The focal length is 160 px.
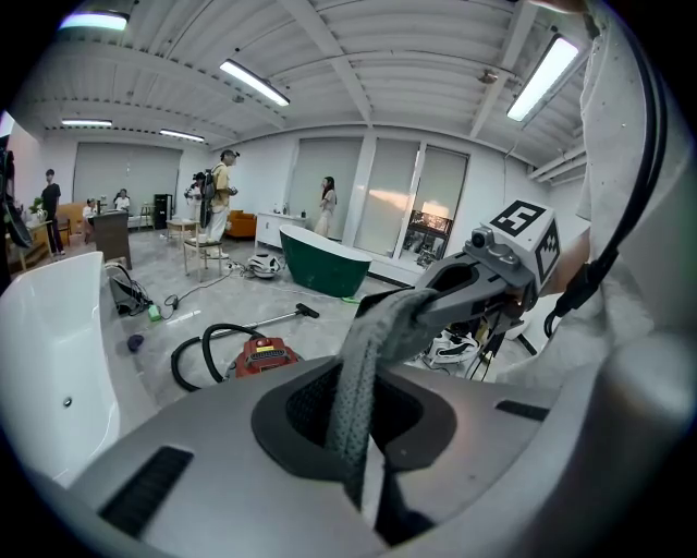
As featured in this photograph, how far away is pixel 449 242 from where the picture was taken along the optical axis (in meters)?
2.591

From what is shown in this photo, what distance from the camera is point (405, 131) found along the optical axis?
7.446ft

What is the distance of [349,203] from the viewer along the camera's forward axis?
10.000 ft

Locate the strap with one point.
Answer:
[366, 360]

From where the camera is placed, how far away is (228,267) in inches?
80.35

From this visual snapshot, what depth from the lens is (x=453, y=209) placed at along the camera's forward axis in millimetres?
2480

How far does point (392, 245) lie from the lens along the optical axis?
296.7 cm

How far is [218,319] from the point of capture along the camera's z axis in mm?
1115

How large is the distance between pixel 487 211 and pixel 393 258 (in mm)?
1901

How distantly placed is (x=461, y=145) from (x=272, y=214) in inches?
146.41

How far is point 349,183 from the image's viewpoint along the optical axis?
9.695ft

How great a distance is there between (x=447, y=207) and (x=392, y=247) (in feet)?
4.064

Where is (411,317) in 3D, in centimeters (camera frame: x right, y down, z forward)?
(6.8, 4.2, 16.0)

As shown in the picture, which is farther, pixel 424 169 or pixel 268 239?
pixel 268 239

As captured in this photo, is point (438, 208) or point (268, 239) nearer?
point (438, 208)

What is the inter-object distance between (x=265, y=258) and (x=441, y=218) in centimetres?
295.0

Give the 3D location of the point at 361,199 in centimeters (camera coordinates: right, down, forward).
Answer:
(28.8, -144.7, 289.8)

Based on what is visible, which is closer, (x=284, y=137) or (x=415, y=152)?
(x=415, y=152)
